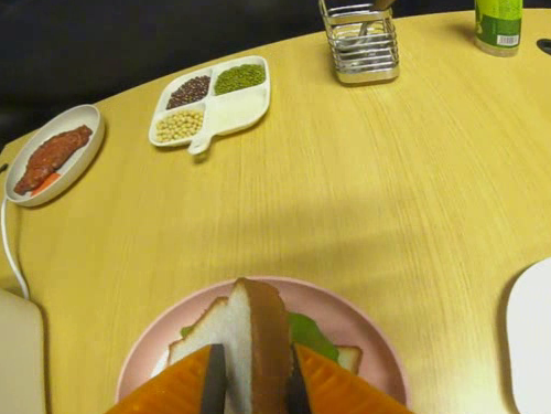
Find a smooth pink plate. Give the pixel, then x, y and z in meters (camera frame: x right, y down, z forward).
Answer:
[362, 329], at (0.056, 0.090, 0.216)

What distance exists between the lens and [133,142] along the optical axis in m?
0.47

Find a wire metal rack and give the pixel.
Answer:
(362,36)

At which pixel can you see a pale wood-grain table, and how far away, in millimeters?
(421,169), 300 millimeters

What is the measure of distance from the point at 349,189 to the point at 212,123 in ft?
0.64

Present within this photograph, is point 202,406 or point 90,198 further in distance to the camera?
point 90,198

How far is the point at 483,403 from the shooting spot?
6.67 inches

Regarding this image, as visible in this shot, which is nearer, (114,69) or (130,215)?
(130,215)

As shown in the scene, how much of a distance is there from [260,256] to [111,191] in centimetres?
23.1

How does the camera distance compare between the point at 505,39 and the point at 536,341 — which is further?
the point at 505,39

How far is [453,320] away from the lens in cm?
21.4

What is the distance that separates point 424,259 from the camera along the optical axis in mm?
249

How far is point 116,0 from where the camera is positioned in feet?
1.48

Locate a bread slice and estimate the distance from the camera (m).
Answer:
(250, 346), 0.120 m

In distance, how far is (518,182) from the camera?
260 millimetres

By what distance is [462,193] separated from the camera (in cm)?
27.3

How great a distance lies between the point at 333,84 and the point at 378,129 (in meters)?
0.11

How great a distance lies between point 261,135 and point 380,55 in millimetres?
171

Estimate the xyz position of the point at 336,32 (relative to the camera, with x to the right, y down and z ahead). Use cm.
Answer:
(6.9, -21.6, 34.7)

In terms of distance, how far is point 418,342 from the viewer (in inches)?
8.36

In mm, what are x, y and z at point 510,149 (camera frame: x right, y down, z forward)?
(220, -60, 281)
